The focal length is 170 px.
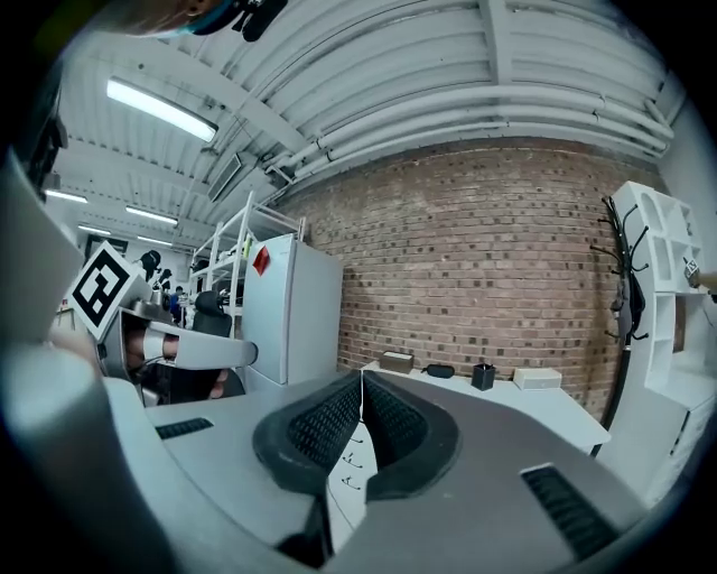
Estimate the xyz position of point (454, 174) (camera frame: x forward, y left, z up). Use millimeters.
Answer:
(1047, -700, 857)

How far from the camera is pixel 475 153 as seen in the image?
97.1 centimetres

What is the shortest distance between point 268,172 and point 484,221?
7.097 ft

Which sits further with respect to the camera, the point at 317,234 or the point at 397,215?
the point at 317,234

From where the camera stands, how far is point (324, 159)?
1.381 m

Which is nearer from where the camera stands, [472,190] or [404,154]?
[472,190]

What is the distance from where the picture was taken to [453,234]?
3.366 feet

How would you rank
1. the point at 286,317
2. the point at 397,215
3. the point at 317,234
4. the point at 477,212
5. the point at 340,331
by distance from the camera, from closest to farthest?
the point at 286,317
the point at 477,212
the point at 397,215
the point at 340,331
the point at 317,234

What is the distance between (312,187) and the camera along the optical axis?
1.796m

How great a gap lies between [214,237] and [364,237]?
1.784 meters

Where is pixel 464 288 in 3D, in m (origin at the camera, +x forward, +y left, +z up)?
(0.963, -0.641, -0.008)

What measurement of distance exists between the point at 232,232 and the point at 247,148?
1094mm

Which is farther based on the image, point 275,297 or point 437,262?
point 437,262

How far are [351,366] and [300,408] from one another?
134.3 centimetres

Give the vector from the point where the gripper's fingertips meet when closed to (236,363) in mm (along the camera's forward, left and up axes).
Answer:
(14, 102, -13)

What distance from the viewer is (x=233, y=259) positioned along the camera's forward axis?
1.110m

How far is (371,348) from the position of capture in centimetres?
121.6

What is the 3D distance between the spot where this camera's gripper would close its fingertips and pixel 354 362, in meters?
1.280

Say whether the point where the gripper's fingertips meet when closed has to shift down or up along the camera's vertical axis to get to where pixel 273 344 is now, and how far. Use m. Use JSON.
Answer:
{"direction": "down", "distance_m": 0.266}

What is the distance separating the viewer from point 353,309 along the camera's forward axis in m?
1.327

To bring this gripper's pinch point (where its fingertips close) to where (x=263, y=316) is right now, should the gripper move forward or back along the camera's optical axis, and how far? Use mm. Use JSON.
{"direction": "forward", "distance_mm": 808}

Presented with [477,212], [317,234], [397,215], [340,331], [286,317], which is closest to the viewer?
[286,317]

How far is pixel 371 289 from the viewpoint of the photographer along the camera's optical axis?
127.3cm

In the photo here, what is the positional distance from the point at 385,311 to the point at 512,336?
2.757 feet

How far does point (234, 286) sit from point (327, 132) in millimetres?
1603

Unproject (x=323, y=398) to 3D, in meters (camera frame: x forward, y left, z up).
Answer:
(0.074, 0.019, -0.056)

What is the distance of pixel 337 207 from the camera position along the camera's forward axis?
1.543 meters
